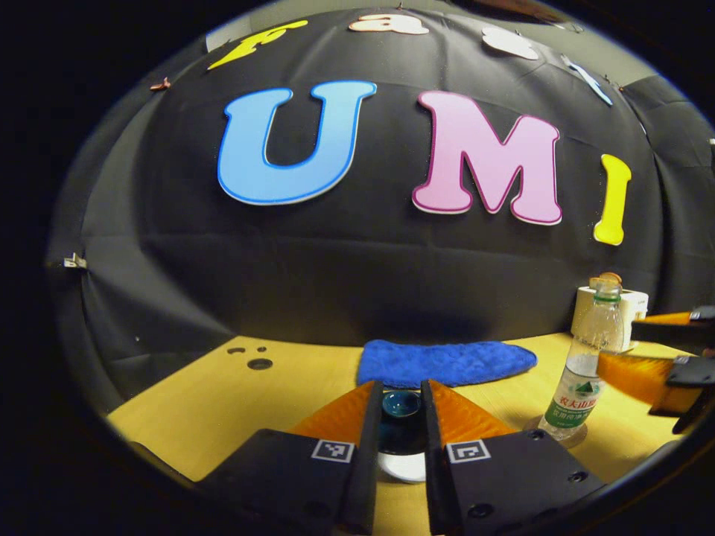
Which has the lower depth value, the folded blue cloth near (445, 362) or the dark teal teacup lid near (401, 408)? the dark teal teacup lid
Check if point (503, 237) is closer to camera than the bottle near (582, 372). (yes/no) no
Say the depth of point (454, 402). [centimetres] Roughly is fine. 10 centimetres
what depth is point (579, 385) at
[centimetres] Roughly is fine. 12 centimetres
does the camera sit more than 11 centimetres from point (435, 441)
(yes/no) no
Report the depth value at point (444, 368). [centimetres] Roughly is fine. 37 centimetres
